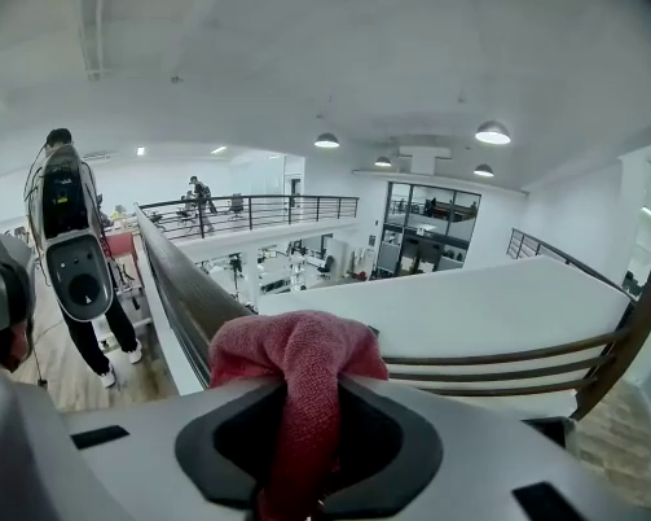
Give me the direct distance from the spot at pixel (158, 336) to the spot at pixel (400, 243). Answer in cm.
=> 943.5 cm
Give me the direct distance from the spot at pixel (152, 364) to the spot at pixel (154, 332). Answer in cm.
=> 44.5 cm
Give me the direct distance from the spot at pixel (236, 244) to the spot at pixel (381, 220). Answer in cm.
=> 671.8 cm
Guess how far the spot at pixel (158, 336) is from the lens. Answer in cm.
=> 131.7 cm
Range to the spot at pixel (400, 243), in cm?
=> 916.0 cm
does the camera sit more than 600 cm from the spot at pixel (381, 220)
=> yes
